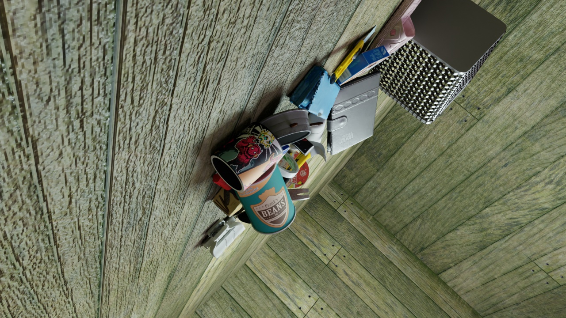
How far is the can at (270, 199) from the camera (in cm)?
80.5
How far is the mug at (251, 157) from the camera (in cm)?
72.9
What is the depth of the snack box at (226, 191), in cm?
89.9
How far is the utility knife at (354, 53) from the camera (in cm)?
86.5
